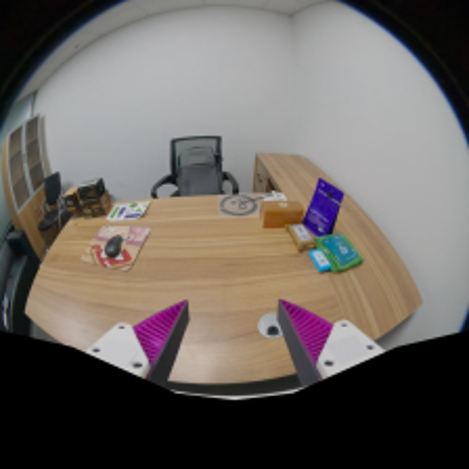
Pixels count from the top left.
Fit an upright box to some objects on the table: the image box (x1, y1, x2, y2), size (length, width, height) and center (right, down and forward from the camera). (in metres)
1. small blue box: [308, 249, 331, 272]; [0.080, 0.047, 0.022]; [0.268, 0.085, 0.535] m

